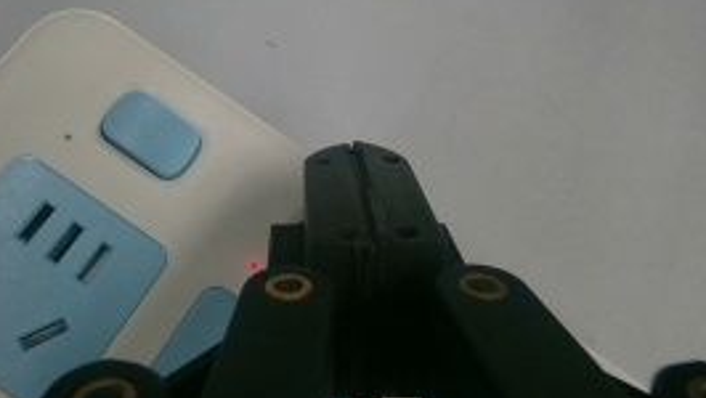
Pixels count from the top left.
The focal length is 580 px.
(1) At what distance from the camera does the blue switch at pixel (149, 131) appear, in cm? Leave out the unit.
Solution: 11
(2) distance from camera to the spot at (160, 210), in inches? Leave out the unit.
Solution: 4
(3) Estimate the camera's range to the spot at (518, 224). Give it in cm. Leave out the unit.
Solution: 16
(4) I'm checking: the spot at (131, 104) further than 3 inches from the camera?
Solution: yep
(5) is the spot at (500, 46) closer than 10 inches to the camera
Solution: yep
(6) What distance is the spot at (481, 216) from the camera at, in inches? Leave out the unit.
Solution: 6
